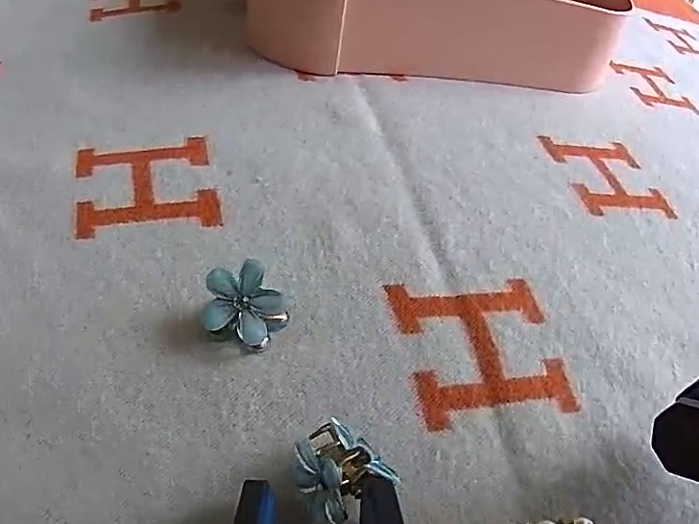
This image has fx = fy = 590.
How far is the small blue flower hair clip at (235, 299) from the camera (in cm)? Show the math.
True size ~ 2.3 cm
Opposite edges: (214, 269), (267, 345)
Size in pixels = sqrt((267 - 214)**2 + (345 - 269)**2) = 93 px
Depth = focal length * true size / size in pixels = 590 * 2.3 / 93 = 14.6 cm
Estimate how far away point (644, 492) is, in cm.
13.8
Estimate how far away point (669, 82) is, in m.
0.262
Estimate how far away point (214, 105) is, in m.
0.205
